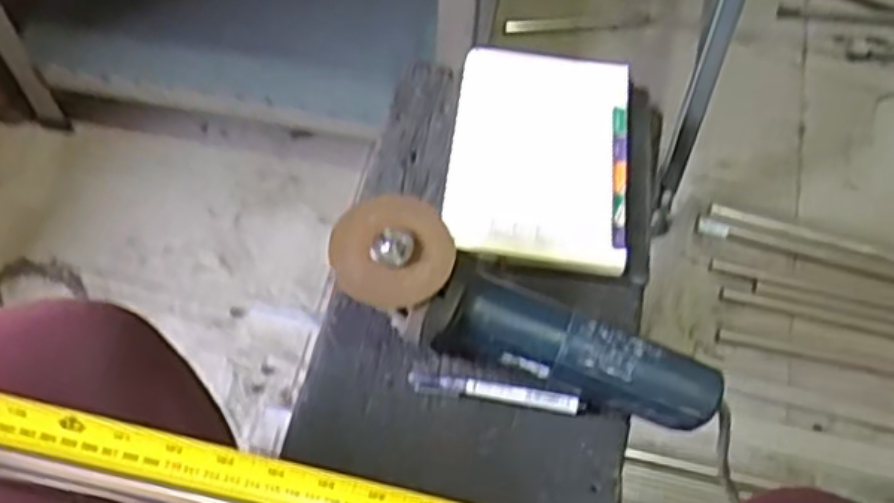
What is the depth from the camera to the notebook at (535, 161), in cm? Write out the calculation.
Edges: (536, 53), (536, 265)
Real size across the line of sight ≈ 18.3 cm
Size in pixels = 265 − 53 = 212 px
Focal length ≈ 890 px
Depth = focal length × real size ÷ size in pixels = 890 × 18.3 ÷ 212 = 76.8 cm
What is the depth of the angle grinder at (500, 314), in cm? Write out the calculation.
Edges: (337, 221), (698, 428)
Real size across the line of sight ≈ 30.6 cm
Size in pixels = √((698 − 337)² + (428 − 221)²) = 416 px
Depth = focal length × real size ÷ size in pixels = 890 × 30.6 ÷ 416 = 65.5 cm
